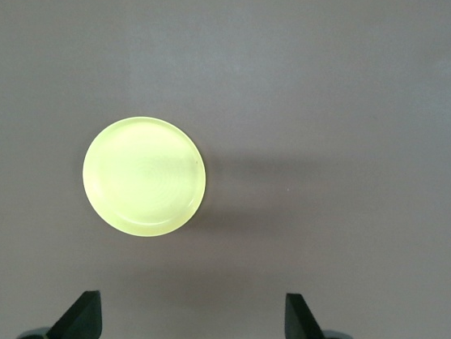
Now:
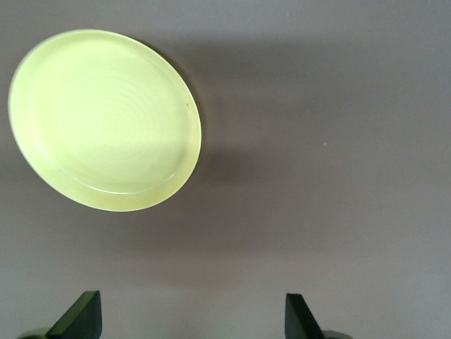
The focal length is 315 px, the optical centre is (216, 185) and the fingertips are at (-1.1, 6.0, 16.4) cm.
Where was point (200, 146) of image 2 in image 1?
[204, 191]
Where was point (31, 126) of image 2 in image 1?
[93, 172]
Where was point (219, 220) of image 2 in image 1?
[214, 248]
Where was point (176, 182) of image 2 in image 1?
[185, 217]
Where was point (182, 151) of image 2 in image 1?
[191, 193]
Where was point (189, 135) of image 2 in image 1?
[197, 182]
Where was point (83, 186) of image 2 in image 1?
[118, 217]
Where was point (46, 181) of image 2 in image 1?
[95, 209]
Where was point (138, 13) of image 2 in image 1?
[170, 108]
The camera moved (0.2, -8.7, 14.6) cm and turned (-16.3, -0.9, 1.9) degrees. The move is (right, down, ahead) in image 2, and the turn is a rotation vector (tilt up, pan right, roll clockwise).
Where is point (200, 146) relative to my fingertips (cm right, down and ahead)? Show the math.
Match in image 1: (204, 191)
Lens distortion: small
With the camera's turn undone = (204, 191) rotated by (16.3, 0.9, -1.9) degrees = (207, 100)
Disparity in y = 100 - 146 = -46 px
Pixels from centre = 100 - 185 = -85 px
Depth = (focal length × move down - pixels from centre × move ahead) / disparity = (315 × (-8.7) - (-85) × 14.6) / (-46) = (-2740.5 - (-1241)) / (-46) = -1499.5 / (-46) = 32.6 cm
Right of the camera = (x - centre x) × depth / focal length = (200 - 216) × 32.6 / 315 = -1.7 cm
Down from the camera = (y - centre y) × depth / focal length = (146 - 185) × 32.6 / 315 = -4.0 cm
From the fingertips = (right, down, depth) - fingertips = (-1.7, -4.0, 32.6) - (-1.1, 6.0, 16.4) = (-0.6, -10.0, 16.2) cm
Between the fingers? no
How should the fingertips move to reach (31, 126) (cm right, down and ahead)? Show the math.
Match in image 1: (93, 172)
Lens distortion: small
With the camera's turn undone = (93, 172) rotated by (16.3, 0.9, -1.9) degrees = (91, 83)
Disparity in x = 91 - 31 = 60 px
Pixels from centre = 91 - 216 = -125 px
Depth = (focal length × move right - pixels from centre × move ahead) / disparity = (315 × 0.2 - (-125) × 14.6) / 60 = (63 - (-1825)) / 60 = 1888 / 60 = 31.5 cm
Right of the camera ≈ -18.8 cm
Down from the camera ≈ -6.0 cm
From the fingertips = (right, down, depth) - fingertips = (-18.8, -6.0, 31.5) - (-1.1, 6.0, 16.4) = (-17.7, -12.0, 15.1) cm
Between the fingers? no
